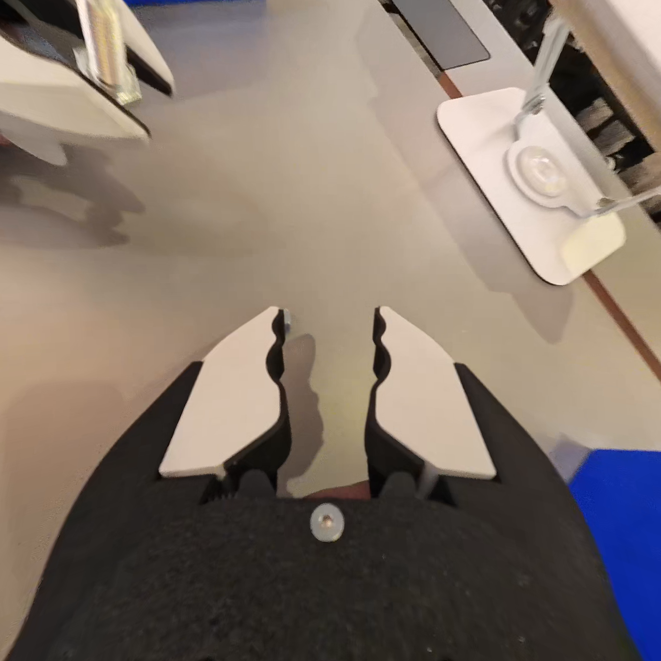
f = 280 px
Input: Depth estimate for point (425, 383), please. (in centimetres) Just the number.
Output: 8.4
Input: Report the depth value at point (30, 29). (in centimetres) Just the number.
Output: 17.6
Input: Point (239, 577) to point (425, 383), how far, in centimetres? Just the number.
Output: 6.3
Input: Which is farther away in this picture, point (477, 654) or point (383, 252)?
Output: point (383, 252)
Input: Say how far point (383, 252) is from point (500, 15). (in centimetres) Just the number.
Output: 276.2
Input: between point (374, 96) and point (239, 577) which is further from camera
Output: point (374, 96)
Input: What's the z-distance of point (500, 15) from the camera, in centimetres? Just the number.
Output: 181.2
